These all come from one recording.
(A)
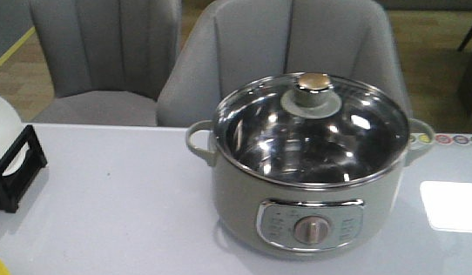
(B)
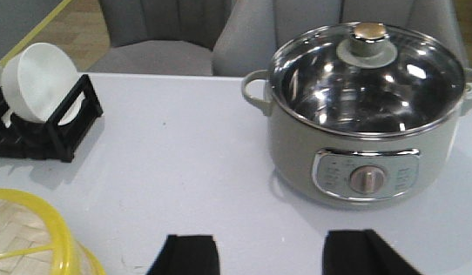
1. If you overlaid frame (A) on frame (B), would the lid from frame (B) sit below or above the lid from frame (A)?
above
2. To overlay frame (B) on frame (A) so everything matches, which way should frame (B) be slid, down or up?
down
